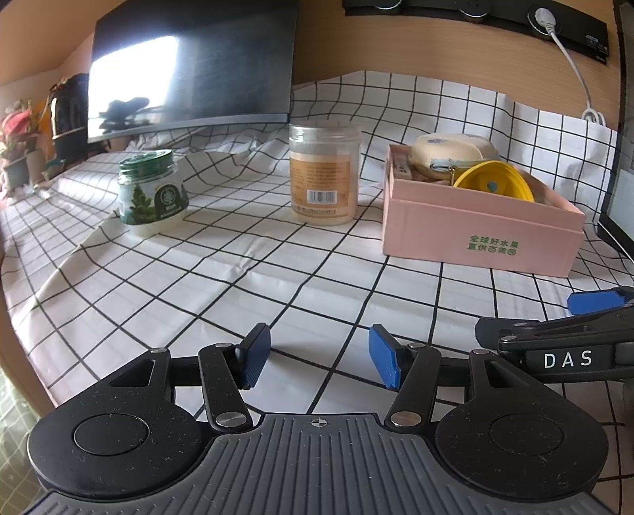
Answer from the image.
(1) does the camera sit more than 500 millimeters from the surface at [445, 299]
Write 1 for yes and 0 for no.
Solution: 0
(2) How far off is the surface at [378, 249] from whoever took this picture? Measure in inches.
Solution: Looks like 10.0 inches.
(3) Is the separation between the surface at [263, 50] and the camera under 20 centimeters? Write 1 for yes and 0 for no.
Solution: 0
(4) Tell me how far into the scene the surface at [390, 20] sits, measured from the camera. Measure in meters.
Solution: Maybe 0.370 meters.
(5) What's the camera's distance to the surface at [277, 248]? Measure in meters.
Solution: Around 0.255 meters.
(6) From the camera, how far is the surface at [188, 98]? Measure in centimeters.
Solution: Roughly 46.0 centimeters.
